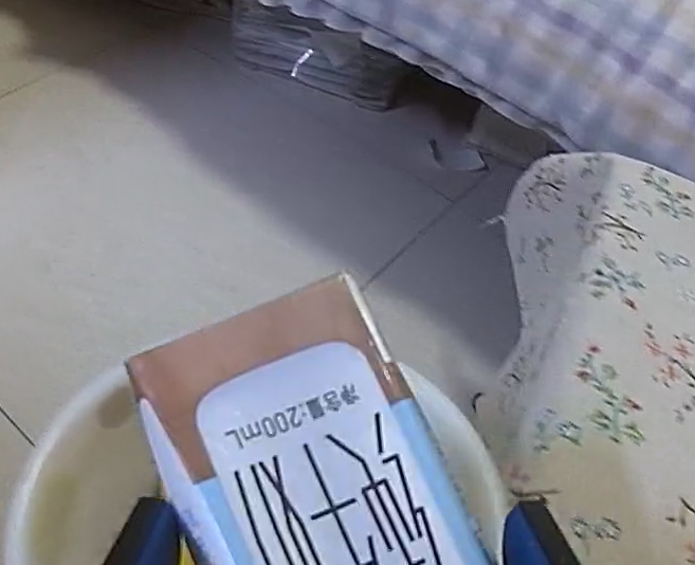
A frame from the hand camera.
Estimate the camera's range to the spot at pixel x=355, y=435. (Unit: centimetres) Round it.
11 cm

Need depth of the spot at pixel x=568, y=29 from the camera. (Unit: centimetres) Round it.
51 cm

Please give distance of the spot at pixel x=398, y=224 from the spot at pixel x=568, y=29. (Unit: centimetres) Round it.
35 cm

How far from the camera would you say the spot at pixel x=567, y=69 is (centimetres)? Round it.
52 cm

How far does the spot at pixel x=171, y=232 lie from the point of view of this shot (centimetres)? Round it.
71 cm

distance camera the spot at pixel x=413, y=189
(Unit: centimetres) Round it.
86 cm

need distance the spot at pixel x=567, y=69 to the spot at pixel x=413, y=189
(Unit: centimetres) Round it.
36 cm

